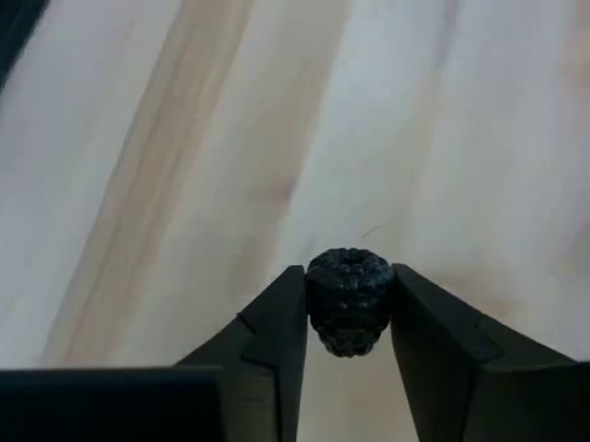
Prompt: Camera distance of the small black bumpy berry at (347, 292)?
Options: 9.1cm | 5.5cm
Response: 9.1cm

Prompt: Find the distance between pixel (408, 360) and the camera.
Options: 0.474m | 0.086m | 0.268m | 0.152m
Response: 0.086m

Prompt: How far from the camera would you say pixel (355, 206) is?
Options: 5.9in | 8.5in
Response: 5.9in

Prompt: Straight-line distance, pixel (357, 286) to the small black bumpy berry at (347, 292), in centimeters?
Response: 0.3cm

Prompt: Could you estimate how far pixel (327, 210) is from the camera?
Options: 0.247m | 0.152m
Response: 0.152m

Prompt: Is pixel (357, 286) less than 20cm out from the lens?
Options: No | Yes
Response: Yes

